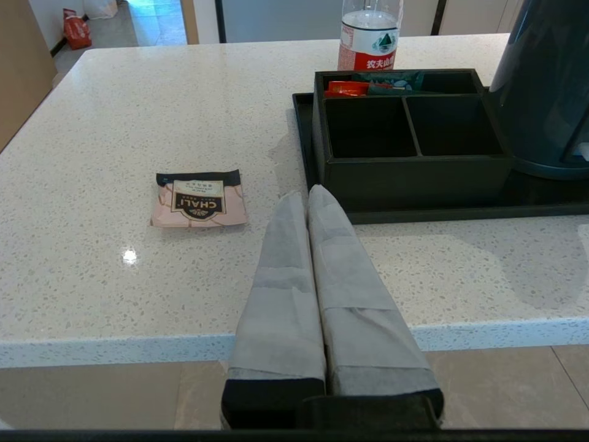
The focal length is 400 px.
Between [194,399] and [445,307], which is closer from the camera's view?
[445,307]

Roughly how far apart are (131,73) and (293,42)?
29.4 cm

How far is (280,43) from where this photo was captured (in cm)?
73.3

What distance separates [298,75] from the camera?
2.058ft

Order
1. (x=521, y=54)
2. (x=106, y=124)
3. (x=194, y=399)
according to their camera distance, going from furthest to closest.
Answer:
(x=194, y=399), (x=106, y=124), (x=521, y=54)

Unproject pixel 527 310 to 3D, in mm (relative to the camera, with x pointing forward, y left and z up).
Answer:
(315, -178, -69)

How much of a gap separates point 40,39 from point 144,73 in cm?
255.9

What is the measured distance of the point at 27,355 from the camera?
0.293 m

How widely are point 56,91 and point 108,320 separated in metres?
0.454

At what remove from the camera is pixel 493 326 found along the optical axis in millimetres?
308

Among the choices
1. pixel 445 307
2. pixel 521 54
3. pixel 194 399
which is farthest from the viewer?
pixel 194 399

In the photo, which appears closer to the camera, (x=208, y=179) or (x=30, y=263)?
(x=30, y=263)

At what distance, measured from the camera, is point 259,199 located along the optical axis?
15.93 inches

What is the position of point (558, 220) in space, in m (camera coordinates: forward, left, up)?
(0.390, -0.248, 0.000)

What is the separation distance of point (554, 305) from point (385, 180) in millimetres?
163

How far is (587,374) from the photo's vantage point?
118.0 cm

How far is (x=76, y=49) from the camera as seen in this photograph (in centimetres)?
326.0

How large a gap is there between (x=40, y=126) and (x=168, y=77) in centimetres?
20.8

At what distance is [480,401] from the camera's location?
3.662 ft

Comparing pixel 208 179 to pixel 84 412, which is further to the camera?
pixel 84 412

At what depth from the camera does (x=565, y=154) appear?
0.402 meters

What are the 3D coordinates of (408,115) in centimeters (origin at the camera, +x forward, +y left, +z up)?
(37.7, -10.4, 9.7)

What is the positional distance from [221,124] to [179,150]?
0.244ft
